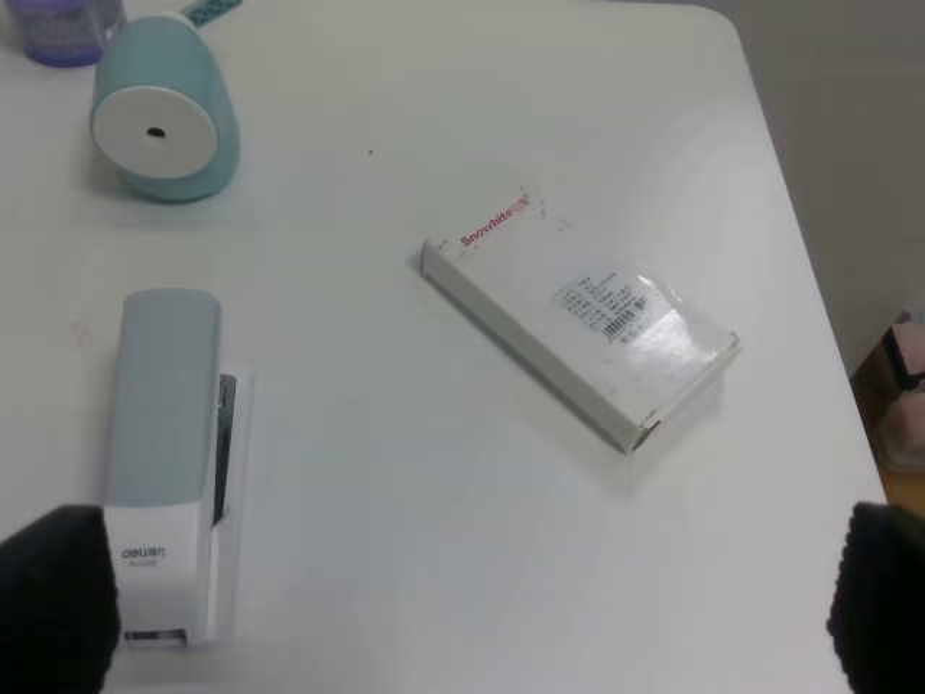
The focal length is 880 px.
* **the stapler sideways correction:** 0.11 m left
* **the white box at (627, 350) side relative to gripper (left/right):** right
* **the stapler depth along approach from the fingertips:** 0.21 m
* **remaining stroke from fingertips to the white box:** 0.29 m
